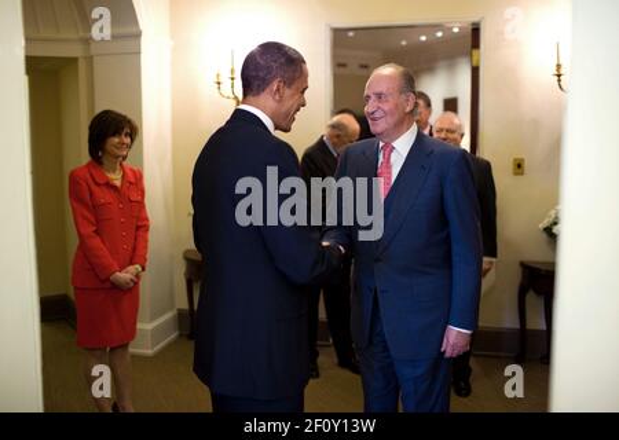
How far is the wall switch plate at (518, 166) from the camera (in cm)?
386.3
